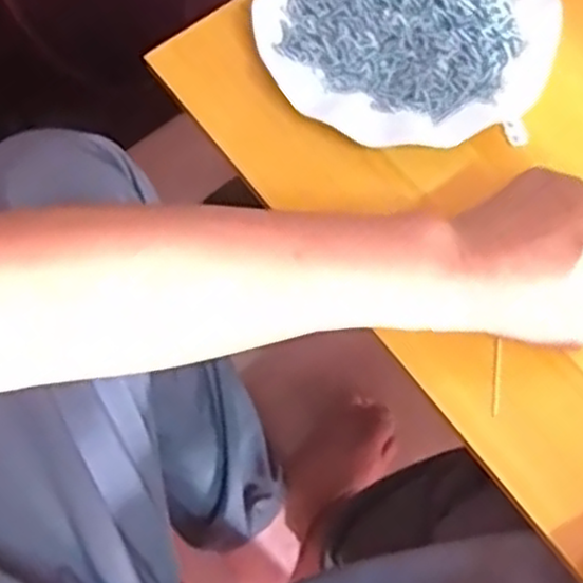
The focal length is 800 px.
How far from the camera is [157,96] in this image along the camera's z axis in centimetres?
101.3

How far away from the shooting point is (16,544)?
49.6 cm

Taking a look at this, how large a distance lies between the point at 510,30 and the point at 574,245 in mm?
173

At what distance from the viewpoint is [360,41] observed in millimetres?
489

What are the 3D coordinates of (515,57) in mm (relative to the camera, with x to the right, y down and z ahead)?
(136, -142, 476)

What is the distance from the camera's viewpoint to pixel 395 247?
0.380 metres

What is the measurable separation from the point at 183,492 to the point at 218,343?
35.0cm

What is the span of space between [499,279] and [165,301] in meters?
0.157

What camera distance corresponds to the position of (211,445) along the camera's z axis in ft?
2.260

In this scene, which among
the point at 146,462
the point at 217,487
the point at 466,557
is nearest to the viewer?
the point at 466,557

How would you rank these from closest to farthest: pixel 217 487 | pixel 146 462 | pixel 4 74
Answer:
pixel 146 462, pixel 217 487, pixel 4 74

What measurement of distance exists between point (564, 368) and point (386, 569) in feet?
0.542

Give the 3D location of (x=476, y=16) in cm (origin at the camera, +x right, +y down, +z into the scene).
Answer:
(11.5, -17.0, 48.6)

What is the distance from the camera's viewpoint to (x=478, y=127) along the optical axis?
0.468 meters

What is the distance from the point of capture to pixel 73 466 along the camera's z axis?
0.497 m

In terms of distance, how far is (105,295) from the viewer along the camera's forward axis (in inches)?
13.48

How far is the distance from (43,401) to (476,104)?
0.310m

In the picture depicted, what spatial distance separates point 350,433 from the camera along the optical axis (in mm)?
830

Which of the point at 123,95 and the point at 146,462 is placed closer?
the point at 146,462

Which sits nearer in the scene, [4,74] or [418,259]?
[418,259]

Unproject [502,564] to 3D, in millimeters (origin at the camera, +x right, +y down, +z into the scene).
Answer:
(118, 152, 443)

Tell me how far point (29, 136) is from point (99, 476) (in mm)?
224
